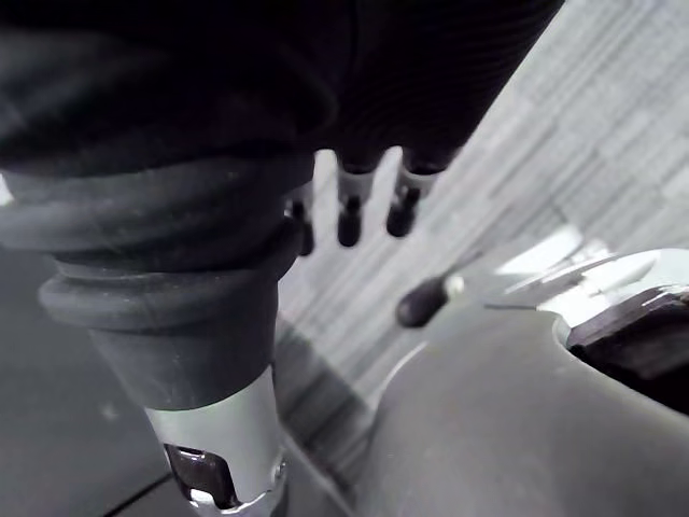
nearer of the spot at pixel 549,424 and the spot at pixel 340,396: the spot at pixel 549,424
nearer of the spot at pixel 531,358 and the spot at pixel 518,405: the spot at pixel 518,405
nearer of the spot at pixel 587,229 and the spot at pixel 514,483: the spot at pixel 514,483
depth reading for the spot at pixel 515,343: 6.5 in
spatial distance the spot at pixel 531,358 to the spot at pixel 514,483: 2.6 in
